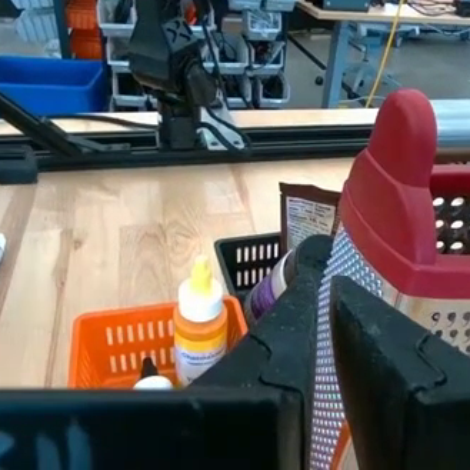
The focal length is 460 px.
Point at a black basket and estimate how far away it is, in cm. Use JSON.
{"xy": [246, 253], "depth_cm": 40.8}
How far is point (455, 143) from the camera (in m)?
0.18
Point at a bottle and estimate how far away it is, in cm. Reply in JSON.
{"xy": [202, 315], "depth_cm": 28.1}
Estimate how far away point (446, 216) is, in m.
0.27
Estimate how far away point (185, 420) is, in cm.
3.5
